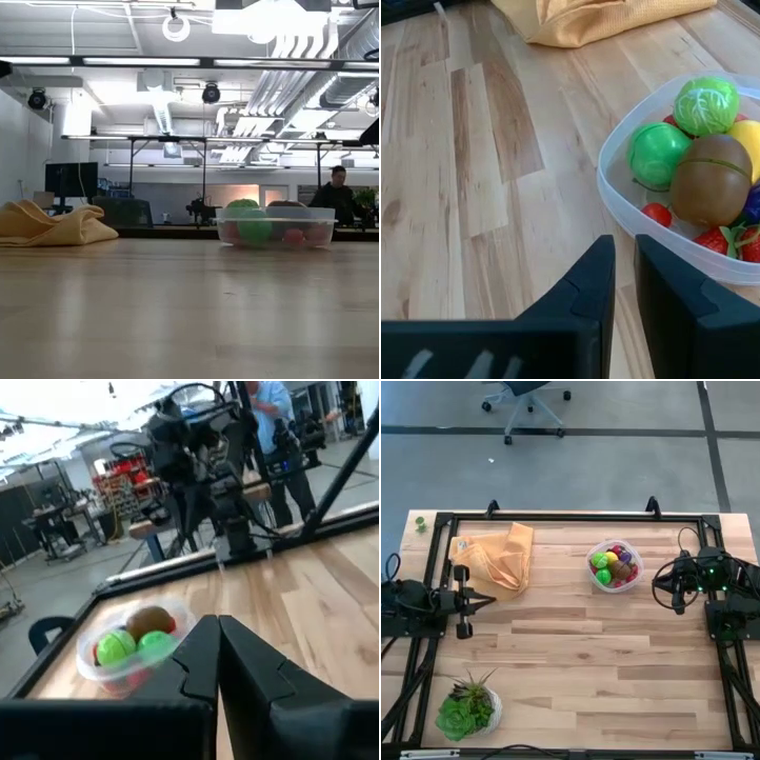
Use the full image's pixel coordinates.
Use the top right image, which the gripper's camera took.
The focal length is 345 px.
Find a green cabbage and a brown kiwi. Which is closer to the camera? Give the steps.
Green cabbage: pixel (705, 103), depth ≈ 25.2 cm
Brown kiwi: pixel (709, 180), depth ≈ 21.5 cm
Comparison: 21.5 < 25.2
Closer to the camera: brown kiwi
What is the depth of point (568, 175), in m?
0.325
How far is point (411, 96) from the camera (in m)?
0.450
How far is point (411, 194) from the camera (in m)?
0.341
